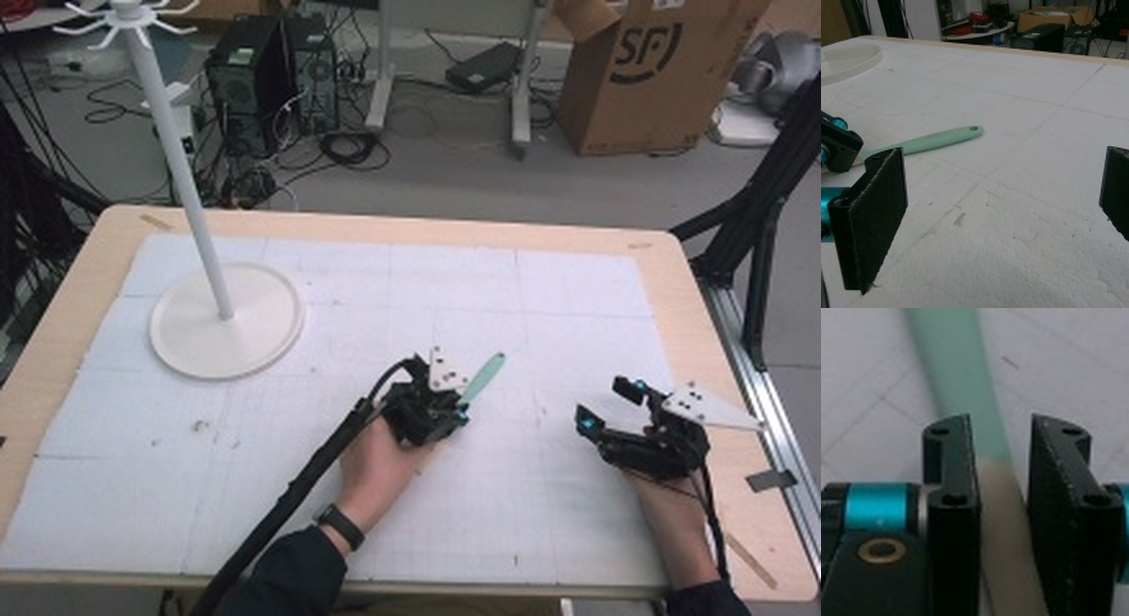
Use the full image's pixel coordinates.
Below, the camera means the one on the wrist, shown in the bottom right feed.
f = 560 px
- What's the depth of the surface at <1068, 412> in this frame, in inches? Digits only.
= 5
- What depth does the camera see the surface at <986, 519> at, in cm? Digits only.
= 10
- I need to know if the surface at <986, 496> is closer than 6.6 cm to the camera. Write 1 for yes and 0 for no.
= 0
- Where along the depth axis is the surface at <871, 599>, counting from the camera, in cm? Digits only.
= 6
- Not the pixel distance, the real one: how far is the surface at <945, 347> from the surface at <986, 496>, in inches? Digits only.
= 2
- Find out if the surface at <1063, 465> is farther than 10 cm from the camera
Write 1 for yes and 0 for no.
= 0
